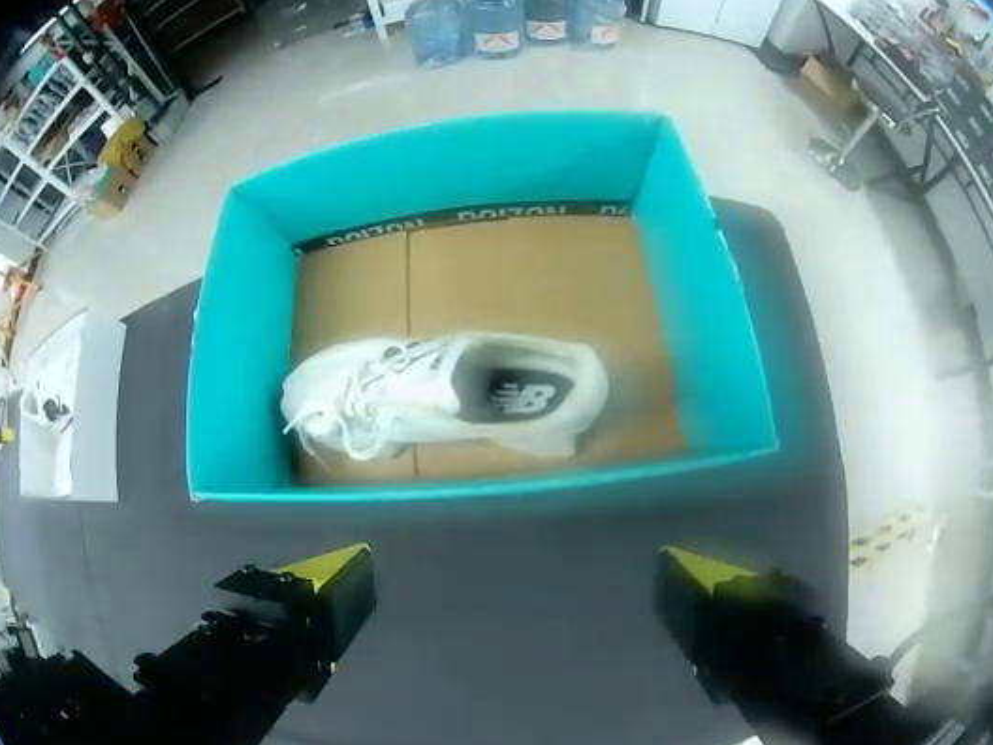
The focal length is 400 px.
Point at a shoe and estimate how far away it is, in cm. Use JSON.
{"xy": [367, 399], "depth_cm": 27.9}
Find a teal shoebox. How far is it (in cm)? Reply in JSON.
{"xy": [488, 168], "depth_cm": 31.8}
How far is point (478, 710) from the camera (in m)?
0.33
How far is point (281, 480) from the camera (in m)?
0.34
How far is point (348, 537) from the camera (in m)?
0.36
